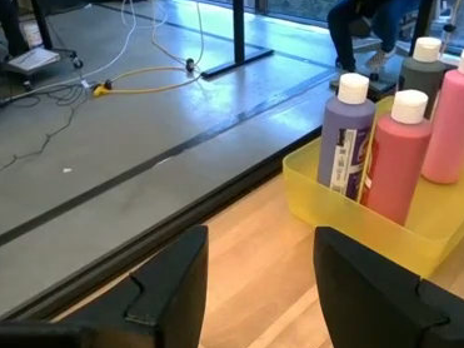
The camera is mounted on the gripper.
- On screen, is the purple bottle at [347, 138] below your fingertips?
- No.
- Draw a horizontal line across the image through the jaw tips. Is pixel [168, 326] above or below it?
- Pixel [168, 326] appears below the jaw tips in the image.
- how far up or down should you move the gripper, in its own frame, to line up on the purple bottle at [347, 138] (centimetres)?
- It's 4.9 centimetres down.
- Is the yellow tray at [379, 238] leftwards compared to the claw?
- no
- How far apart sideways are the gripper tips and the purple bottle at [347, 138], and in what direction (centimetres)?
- 11.2 centimetres right, approximately.
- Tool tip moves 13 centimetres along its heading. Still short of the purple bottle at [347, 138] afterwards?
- yes
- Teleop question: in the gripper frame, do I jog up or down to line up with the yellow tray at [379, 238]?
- Move the gripper down.
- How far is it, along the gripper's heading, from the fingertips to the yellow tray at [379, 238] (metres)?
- 0.252 metres or so.
